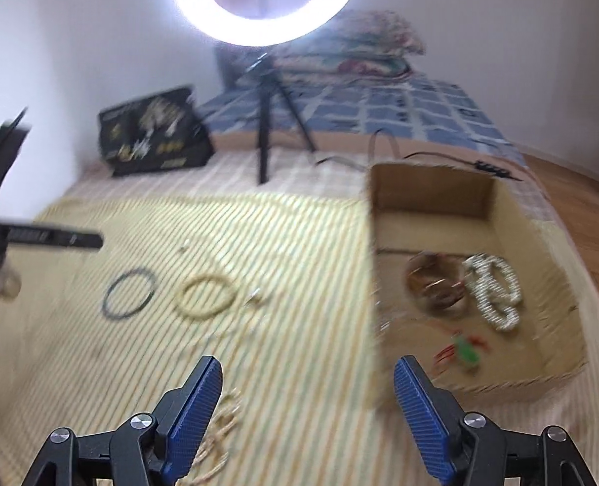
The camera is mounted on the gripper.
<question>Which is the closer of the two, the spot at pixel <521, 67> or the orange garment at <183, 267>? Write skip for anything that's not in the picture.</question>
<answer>skip</answer>
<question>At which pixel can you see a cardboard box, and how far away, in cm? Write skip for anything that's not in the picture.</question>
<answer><433, 190>, 34 cm</answer>
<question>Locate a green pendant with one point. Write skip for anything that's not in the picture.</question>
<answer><465, 350></answer>
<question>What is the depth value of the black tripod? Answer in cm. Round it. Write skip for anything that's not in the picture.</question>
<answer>43</answer>
